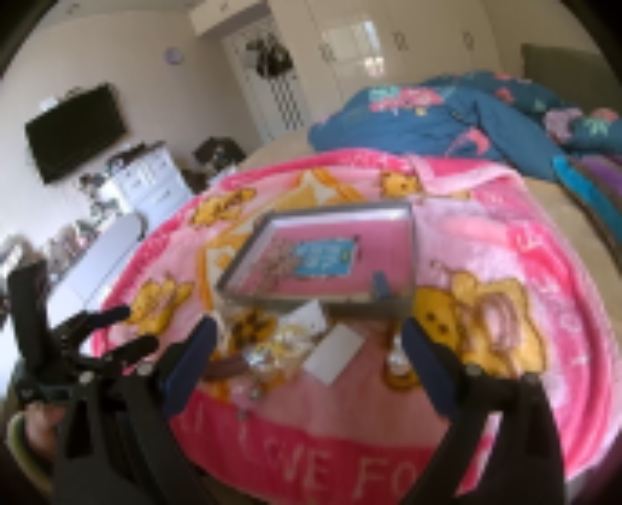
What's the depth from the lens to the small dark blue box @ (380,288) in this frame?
around 28.4 cm
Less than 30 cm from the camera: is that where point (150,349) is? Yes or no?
yes
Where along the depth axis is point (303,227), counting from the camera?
around 50.1 cm
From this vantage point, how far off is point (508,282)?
around 24.5 cm
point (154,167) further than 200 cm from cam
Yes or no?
no
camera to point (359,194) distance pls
around 52.7 cm
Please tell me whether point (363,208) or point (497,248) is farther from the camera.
point (363,208)
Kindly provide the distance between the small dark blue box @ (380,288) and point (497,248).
around 21.5 cm
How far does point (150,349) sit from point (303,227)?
around 39.1 cm
